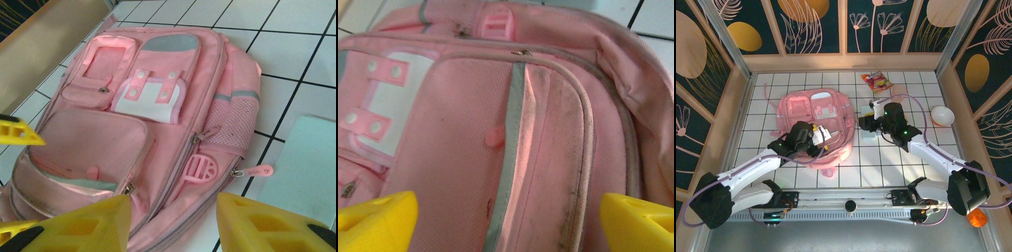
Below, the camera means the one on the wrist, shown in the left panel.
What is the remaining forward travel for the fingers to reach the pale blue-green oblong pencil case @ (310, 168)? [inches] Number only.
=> 4.2
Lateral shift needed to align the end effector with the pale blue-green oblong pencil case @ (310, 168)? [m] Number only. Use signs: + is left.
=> -0.146
